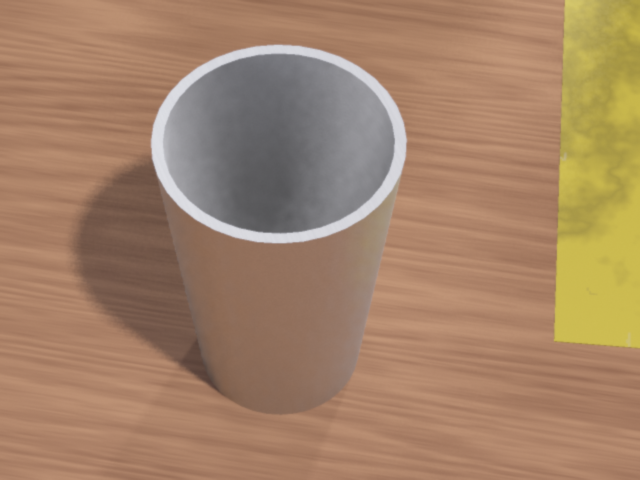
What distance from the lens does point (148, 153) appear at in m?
0.698

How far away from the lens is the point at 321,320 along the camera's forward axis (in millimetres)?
595

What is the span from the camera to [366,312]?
24.41 inches

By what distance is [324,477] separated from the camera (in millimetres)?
627

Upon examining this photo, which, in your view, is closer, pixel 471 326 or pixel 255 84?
pixel 255 84

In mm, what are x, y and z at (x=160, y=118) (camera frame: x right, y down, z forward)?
(-42, -32, 579)

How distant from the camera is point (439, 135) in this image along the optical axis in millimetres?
703

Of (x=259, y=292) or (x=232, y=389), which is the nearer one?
(x=259, y=292)

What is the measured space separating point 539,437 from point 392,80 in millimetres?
142

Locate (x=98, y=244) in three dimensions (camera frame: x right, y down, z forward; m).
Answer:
(-0.068, 0.001, 0.676)

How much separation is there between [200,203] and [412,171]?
100mm

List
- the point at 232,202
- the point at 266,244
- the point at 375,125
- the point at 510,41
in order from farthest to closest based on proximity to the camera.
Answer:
1. the point at 510,41
2. the point at 232,202
3. the point at 375,125
4. the point at 266,244

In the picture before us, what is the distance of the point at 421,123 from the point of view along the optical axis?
706 mm

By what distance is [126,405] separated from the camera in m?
0.641

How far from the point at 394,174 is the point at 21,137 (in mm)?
176

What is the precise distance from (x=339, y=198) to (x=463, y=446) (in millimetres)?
81

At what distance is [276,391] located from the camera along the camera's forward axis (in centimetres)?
62.7
